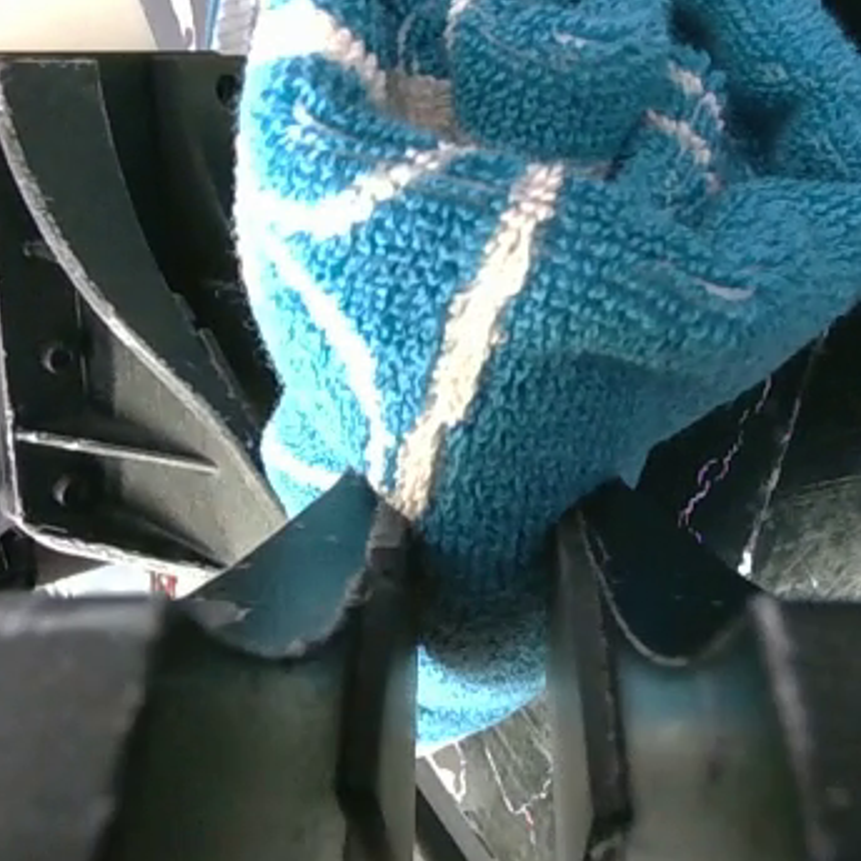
what sideways move puts the gripper in line with the teal towel at column 571, row 166? Answer in cm.
1.0 centimeters right
What's the depth of the teal towel at column 571, row 166 in this frame? Answer in cm.
10.7 centimeters
